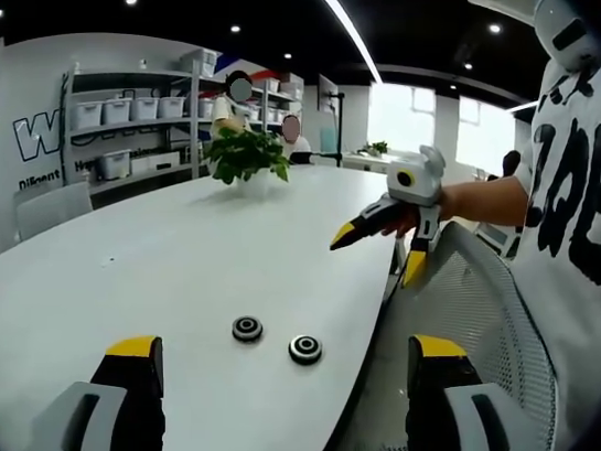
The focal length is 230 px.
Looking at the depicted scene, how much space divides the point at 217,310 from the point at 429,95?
18.407ft

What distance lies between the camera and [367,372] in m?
0.273

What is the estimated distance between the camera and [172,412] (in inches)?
6.72

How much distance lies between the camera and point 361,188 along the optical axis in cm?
122.7

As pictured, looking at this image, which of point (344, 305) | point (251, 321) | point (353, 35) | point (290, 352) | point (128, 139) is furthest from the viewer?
point (353, 35)

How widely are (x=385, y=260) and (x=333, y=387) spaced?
35.3 cm

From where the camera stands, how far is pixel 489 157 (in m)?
3.707

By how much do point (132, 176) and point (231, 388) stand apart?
2.327 m

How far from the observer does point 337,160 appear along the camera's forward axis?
2171 millimetres

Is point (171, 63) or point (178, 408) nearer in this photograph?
point (178, 408)

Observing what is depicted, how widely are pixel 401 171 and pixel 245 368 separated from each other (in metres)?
0.331

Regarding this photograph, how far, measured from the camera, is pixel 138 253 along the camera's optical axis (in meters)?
0.492

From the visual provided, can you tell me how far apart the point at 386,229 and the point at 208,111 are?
2.784m

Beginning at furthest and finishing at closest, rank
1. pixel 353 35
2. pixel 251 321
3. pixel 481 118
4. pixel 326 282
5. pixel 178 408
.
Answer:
1. pixel 481 118
2. pixel 353 35
3. pixel 326 282
4. pixel 251 321
5. pixel 178 408

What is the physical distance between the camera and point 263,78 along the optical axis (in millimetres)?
3334

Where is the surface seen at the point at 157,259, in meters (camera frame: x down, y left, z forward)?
(0.078, 0.338, 0.475)

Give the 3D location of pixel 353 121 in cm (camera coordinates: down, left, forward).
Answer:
(-241.4, -123.4, 497.9)

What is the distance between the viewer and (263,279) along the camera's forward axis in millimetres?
441

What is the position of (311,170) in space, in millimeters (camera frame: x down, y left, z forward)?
(-412, -83, 1715)

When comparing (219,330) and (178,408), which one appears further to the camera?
(219,330)

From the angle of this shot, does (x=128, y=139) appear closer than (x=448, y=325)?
No

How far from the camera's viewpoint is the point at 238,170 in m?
0.903

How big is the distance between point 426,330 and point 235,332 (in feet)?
0.844
